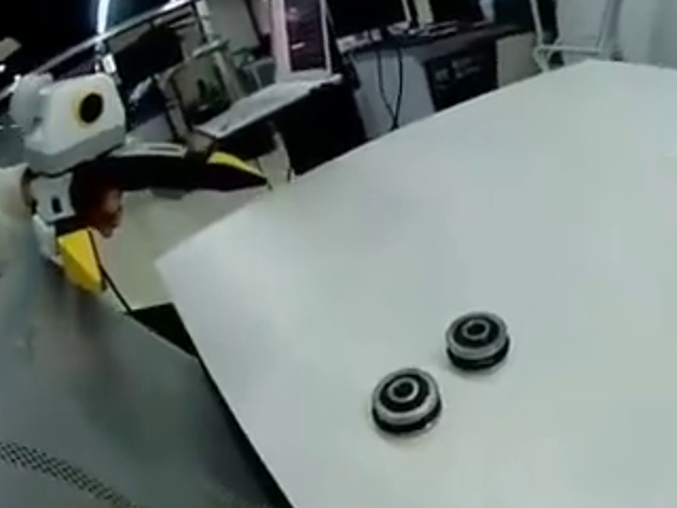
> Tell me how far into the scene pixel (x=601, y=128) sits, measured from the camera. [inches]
23 inches.
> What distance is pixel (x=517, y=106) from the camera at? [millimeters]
760 millimeters.
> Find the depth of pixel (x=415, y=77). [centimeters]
219 centimeters.
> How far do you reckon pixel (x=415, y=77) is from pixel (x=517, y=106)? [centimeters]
157 centimeters.
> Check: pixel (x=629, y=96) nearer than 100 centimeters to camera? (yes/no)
Yes.
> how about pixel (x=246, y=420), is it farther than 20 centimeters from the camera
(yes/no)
Yes.
